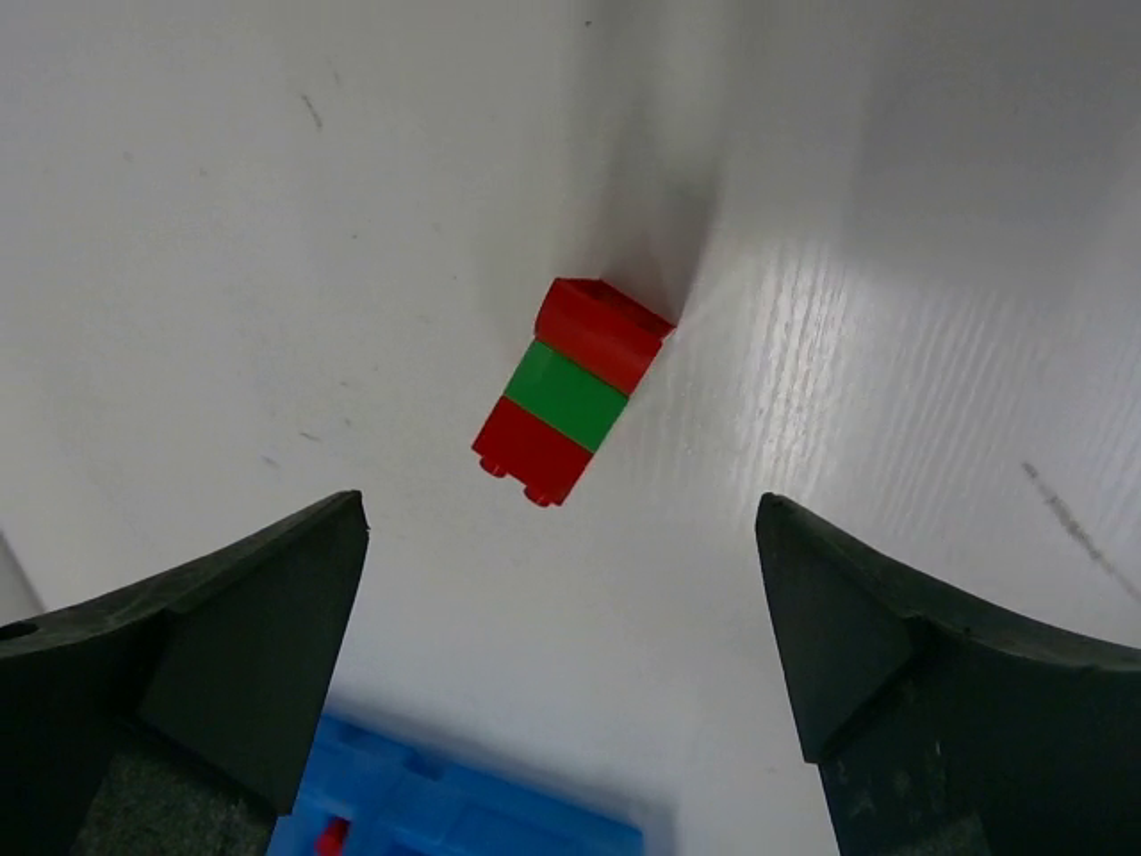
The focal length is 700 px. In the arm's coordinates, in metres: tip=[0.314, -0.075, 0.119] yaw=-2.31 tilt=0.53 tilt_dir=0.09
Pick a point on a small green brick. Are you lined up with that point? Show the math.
Small green brick: pixel (553, 387)
Spot straight below the gripper: (697, 336)
Gap right in the image ≈ -0.025 m
Gap up in the image ≈ 0.001 m
Image right, in the arm's axes = (cos(yaw), sin(yaw)) = (cos(-2.31), sin(-2.31)) = (-0.674, -0.739)
Image up, in the arm's axes = (-sin(yaw), cos(yaw)) = (0.739, -0.674)
Move = gap right × image right + gap up × image up = -0.025 × (-0.674, -0.739) + 0.001 × (0.739, -0.674) = (0.018, 0.018) m
Goal = tip + move = (0.314, -0.075) + (0.018, 0.018) = (0.332, -0.057) m
Distance to move = √(0.018² + 0.018²) = 0.025 m
Lined up (within 0.02 m)? 0.025 ≥ 0.02, so no
